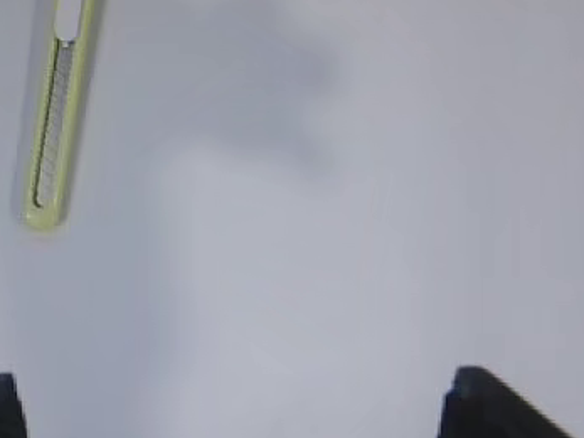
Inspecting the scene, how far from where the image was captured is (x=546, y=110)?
1.111 feet

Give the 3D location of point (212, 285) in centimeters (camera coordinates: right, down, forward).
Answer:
(-3.2, 2.7, 33.3)

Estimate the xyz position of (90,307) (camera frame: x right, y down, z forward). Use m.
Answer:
(-0.082, 0.036, 0.331)

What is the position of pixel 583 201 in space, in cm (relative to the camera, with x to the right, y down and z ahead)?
(11.6, -0.7, 34.1)

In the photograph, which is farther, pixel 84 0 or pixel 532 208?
pixel 532 208

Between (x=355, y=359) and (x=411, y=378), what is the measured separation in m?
0.02

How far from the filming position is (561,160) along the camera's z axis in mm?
340

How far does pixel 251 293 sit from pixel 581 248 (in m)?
0.13

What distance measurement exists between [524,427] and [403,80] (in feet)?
0.82

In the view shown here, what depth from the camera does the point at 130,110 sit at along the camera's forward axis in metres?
0.33

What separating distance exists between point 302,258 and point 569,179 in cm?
11.1

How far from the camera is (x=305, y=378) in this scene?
1.107ft

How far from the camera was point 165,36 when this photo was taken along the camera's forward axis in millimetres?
328

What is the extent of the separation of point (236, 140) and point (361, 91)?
0.05 meters

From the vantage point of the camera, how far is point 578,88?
1.112 feet

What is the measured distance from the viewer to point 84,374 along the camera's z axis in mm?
332

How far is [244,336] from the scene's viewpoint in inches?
13.19

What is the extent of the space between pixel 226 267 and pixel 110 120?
0.07 m

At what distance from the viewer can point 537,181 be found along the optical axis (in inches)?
13.37
